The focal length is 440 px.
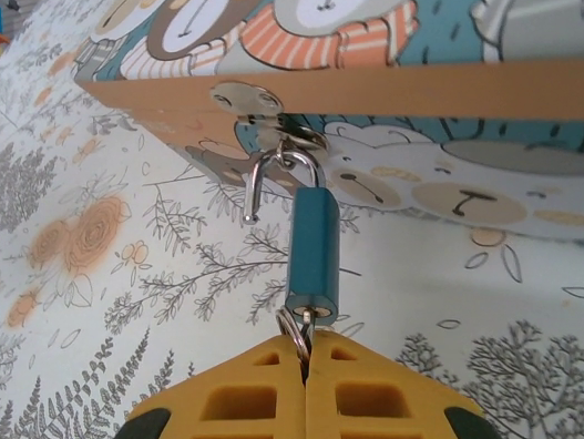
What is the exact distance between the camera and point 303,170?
0.441 ft

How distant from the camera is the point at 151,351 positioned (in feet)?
0.57

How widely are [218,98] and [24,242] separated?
8.88 inches

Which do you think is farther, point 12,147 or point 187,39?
point 12,147

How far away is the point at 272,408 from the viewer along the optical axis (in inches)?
2.94

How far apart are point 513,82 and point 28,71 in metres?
0.50

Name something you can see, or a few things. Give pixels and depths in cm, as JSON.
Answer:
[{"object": "padlock", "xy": [311, 253], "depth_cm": 9.1}]

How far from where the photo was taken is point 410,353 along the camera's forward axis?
0.12m

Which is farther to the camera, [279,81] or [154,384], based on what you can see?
[154,384]

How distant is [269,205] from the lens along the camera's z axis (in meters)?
0.18

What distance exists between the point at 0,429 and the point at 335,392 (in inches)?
7.96

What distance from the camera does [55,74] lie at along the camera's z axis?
0.39m

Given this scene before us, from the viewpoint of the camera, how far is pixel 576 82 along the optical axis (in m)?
0.06

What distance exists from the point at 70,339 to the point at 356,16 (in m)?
0.19

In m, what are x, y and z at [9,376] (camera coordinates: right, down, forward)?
(-0.137, 0.076, 0.218)

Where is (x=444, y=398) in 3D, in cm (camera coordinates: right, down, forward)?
(2.4, 2.8, 6.7)

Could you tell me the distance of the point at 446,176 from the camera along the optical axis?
0.332ft

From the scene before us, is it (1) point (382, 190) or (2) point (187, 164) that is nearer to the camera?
(1) point (382, 190)
